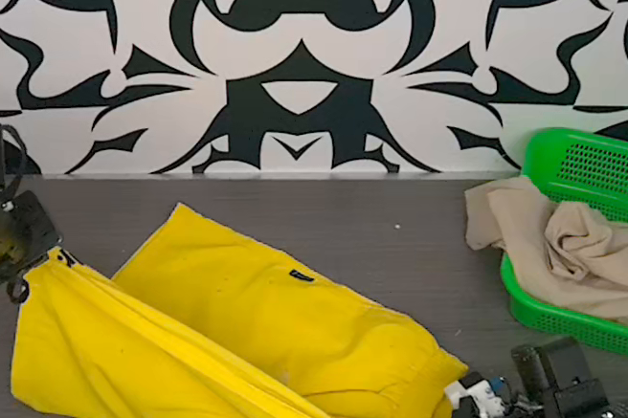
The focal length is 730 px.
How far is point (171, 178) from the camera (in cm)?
126.6
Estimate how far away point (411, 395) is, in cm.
96.3
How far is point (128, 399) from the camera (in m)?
0.908
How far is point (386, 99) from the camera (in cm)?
117.1
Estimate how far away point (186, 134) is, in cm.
122.3
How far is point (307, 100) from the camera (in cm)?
117.1
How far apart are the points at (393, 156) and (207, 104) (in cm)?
34.0
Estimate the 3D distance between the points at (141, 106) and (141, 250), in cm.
23.5
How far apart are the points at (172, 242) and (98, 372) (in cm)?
31.0
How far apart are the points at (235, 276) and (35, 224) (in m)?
0.406
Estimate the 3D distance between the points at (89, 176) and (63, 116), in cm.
12.5
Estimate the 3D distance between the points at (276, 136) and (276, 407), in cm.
58.8
